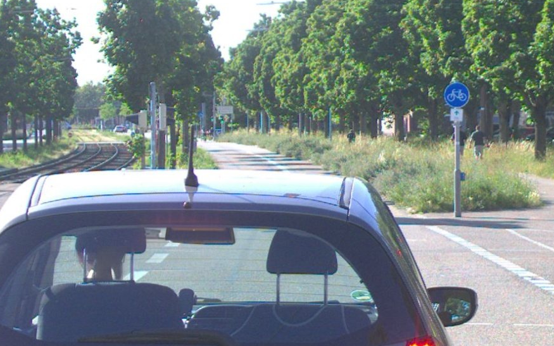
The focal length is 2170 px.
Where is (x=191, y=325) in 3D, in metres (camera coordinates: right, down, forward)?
(-0.29, 0.52, 7.38)

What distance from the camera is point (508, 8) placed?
76647mm

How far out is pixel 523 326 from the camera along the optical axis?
21.2 meters

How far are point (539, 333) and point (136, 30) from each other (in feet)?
123

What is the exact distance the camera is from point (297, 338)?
7.17 meters

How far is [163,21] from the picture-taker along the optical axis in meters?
56.4

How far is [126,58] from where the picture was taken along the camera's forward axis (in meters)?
67.6

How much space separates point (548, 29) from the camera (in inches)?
3138

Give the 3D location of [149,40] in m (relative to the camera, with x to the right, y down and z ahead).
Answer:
(-3.30, -3.41, 56.62)

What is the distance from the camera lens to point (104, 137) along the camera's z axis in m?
47.5

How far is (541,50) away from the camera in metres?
75.5

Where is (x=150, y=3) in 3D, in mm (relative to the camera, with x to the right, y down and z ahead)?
(-3300, -4405, 56761)

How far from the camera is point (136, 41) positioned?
5761 cm
